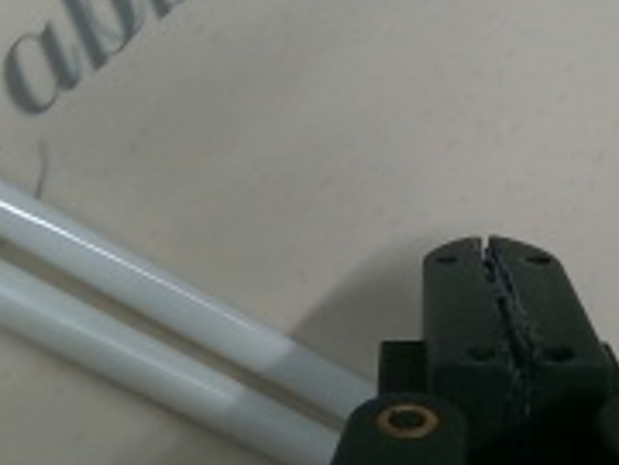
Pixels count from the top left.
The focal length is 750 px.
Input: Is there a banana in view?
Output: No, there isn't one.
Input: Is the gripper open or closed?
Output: The gripper looks closed, with its two jaws pressed together.
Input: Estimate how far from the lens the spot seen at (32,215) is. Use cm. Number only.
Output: 12.1
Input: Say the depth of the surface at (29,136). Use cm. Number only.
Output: 12.5
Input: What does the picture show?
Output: A dark gripper is above a pale surface with printed lettering, next to two smooth, whitish rods lying side by side.
